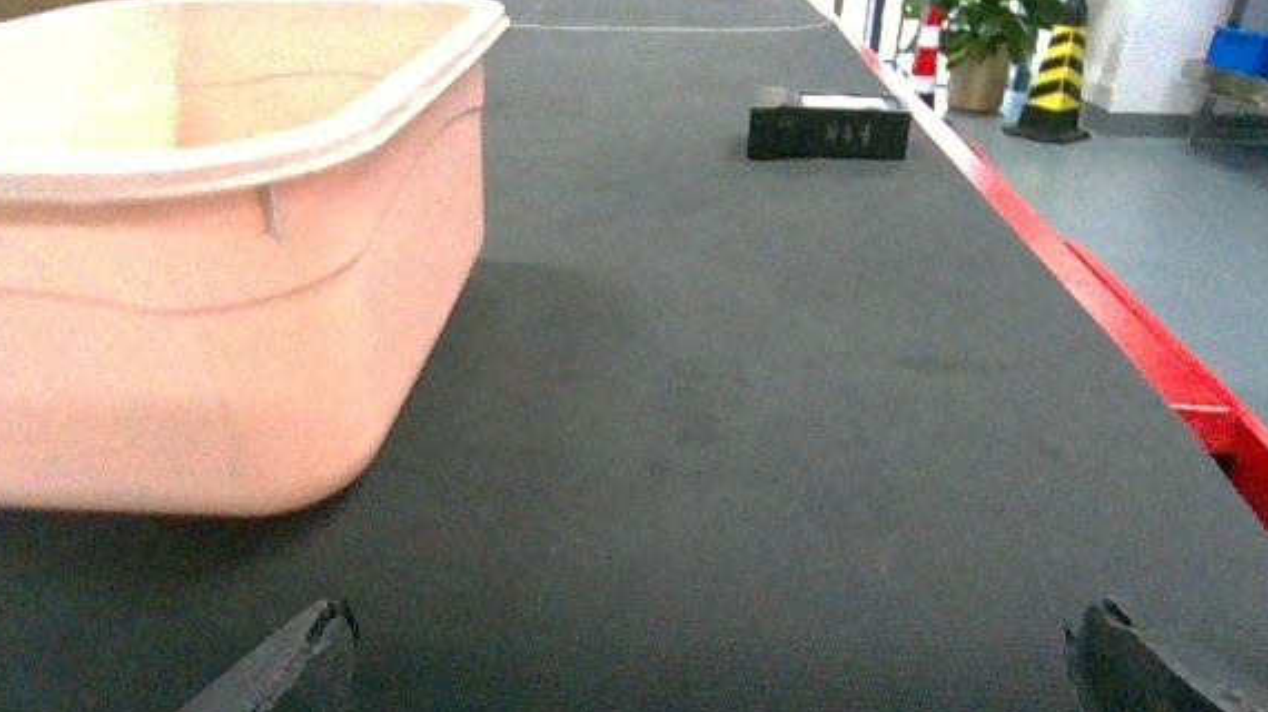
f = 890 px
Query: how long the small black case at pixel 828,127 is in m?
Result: 0.143 meters
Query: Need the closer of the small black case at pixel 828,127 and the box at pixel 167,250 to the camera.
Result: the box
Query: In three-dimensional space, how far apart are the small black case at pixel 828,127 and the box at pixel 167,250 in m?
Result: 0.650 meters
